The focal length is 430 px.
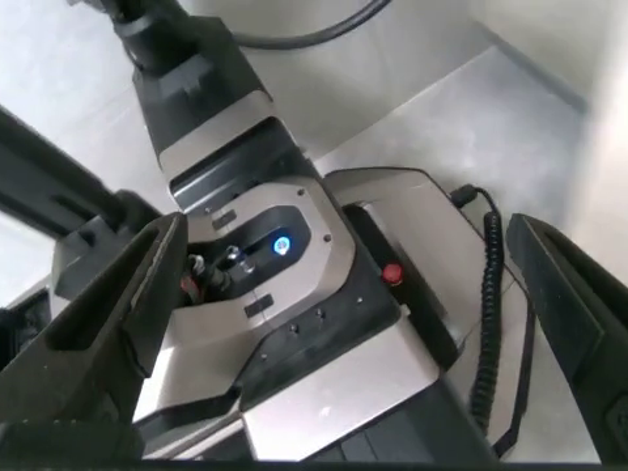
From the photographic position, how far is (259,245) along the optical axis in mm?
489

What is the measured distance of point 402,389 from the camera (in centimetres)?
34.5

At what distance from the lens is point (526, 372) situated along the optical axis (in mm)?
680

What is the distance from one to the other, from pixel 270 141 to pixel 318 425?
341mm

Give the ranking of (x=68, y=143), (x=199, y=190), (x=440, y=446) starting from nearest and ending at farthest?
(x=440, y=446) < (x=199, y=190) < (x=68, y=143)

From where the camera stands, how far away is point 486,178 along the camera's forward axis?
0.846 meters

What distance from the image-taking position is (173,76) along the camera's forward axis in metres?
0.664

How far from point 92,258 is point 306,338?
0.206 meters

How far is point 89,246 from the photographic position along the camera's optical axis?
344 mm

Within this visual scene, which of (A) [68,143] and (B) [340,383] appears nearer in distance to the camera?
(B) [340,383]

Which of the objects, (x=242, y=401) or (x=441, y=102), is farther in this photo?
(x=441, y=102)

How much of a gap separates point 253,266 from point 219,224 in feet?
0.242

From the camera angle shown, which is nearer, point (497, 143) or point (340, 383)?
point (340, 383)

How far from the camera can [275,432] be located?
37.3 centimetres

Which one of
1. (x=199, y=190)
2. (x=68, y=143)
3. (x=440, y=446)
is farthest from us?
(x=68, y=143)

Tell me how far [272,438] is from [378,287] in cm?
16.8

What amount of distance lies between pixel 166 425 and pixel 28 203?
9.16 inches

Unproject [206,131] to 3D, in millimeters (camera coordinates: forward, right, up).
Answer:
(583, -147, 141)

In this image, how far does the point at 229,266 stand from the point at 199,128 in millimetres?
217

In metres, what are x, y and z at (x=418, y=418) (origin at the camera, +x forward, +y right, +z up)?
(0.333, 0.081, -0.143)

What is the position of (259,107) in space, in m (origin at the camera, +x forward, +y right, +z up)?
(0.576, -0.074, 0.172)

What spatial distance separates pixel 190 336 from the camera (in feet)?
1.316

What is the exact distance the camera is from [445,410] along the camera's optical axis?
330 millimetres
